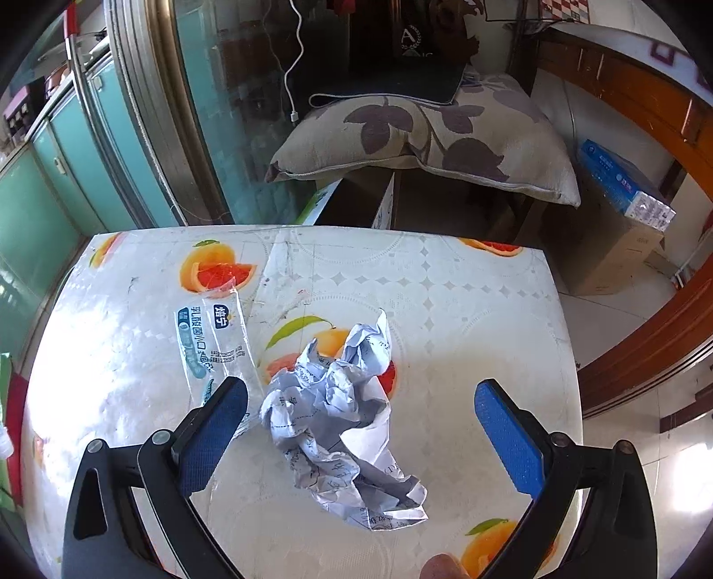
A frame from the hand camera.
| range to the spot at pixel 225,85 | 23.8 centimetres |
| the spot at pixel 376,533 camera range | 10.9 centimetres |
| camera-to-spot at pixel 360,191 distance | 51.3 centimetres |
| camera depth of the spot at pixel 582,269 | 66.2 centimetres |
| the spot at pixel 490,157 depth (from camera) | 33.2 centimetres |
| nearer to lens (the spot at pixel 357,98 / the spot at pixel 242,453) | the spot at pixel 242,453 |
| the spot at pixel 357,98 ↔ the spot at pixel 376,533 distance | 52.0 centimetres |
